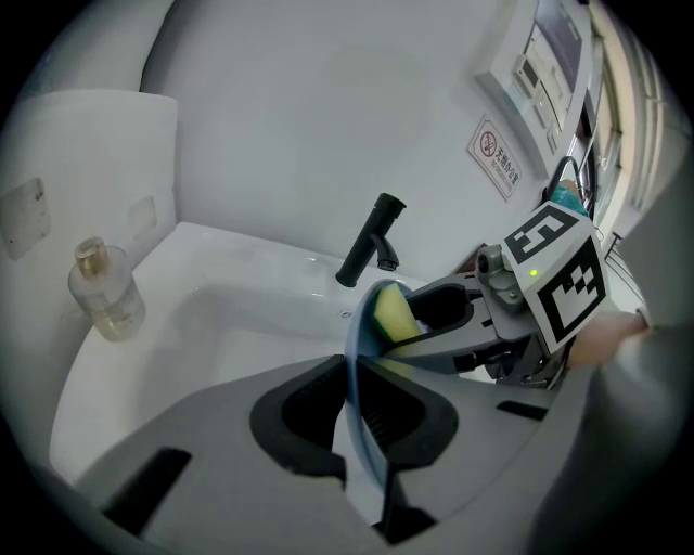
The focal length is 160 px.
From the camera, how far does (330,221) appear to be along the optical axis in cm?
33.8

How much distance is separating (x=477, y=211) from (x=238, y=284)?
1.942 feet

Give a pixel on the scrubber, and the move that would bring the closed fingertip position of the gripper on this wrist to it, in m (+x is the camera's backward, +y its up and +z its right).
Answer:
(392, 317), offset (-0.033, 0.017, 0.033)

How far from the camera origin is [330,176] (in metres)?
0.282

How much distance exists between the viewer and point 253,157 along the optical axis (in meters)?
0.231

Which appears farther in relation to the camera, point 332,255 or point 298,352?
point 332,255

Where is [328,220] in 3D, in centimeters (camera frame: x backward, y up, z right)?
(-33.6, 12.0, -4.1)

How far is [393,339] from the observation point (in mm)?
142

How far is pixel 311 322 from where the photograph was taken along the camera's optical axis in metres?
0.296

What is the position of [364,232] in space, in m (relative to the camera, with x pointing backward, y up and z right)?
(-0.263, 0.073, 0.029)

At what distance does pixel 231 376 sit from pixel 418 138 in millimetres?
548

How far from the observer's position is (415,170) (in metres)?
0.296

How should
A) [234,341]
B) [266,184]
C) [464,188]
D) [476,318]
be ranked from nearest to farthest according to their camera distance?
[476,318], [234,341], [266,184], [464,188]

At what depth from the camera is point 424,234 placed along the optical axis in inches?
15.59

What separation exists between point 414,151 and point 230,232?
40.1 centimetres

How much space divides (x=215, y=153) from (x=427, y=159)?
1.371 ft

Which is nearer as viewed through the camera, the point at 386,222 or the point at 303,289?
the point at 386,222

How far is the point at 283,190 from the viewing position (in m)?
0.280
